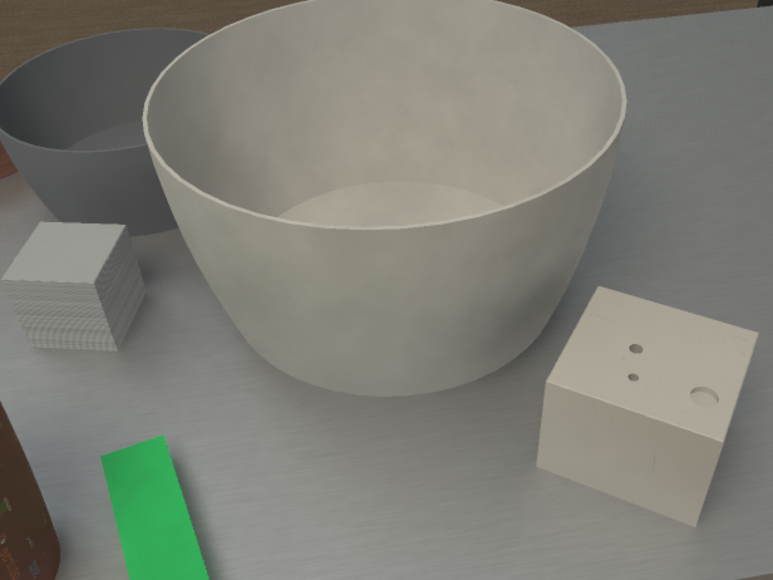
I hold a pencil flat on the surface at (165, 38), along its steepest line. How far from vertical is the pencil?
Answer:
3°.
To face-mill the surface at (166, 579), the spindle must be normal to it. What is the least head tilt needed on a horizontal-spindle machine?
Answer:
90°.
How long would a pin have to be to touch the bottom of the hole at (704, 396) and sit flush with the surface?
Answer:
3 mm.
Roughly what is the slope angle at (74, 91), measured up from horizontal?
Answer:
79°.
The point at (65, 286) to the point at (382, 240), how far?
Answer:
187 mm.
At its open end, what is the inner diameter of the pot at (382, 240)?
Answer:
228 mm.
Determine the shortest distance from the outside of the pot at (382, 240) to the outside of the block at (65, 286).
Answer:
35 mm.
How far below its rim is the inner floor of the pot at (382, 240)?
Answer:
118 mm.
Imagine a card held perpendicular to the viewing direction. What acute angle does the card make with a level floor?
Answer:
49°.
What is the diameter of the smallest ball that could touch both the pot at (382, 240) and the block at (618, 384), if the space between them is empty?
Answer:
17 mm.
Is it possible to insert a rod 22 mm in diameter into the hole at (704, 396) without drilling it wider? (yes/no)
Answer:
No.
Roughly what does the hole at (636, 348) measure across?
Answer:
6 mm.
